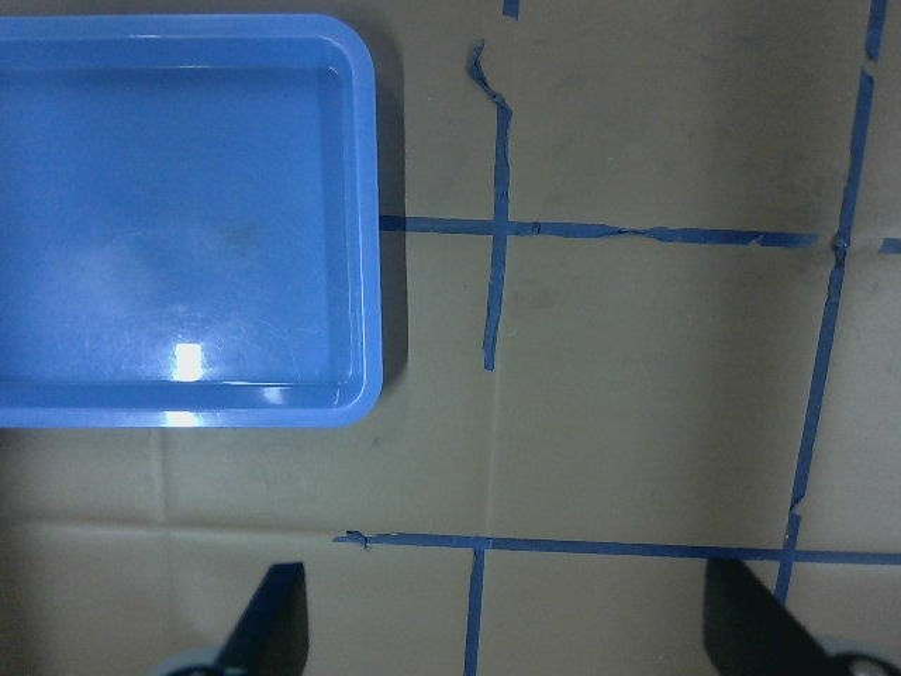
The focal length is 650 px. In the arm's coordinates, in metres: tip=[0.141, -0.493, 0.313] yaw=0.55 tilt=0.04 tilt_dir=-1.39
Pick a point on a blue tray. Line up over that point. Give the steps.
Blue tray: pixel (189, 196)
Going straight down, the gripper lands at: (477, 354)
Gap right in the picture ≈ -0.196 m
Gap up in the picture ≈ 0.114 m
Picture right, in the arm's axes = (cos(yaw), sin(yaw)) = (cos(0.55), sin(0.55)) = (0.853, 0.523)
Picture up, in the arm's axes = (-sin(yaw), cos(yaw)) = (-0.523, 0.853)
Move = gap right * picture right + gap up * picture up = -0.196 * (0.853, 0.523) + 0.114 * (-0.523, 0.853) = (-0.227, -0.005) m
New position = tip + move = (0.141, -0.493) + (-0.227, -0.005) = (-0.086, -0.498) m
Distance to move = sqrt((-0.227)^2 + (-0.005)^2) = 0.227 m
Lined up to begin with (within 0.02 m)? 0.227 >= 0.02, so no
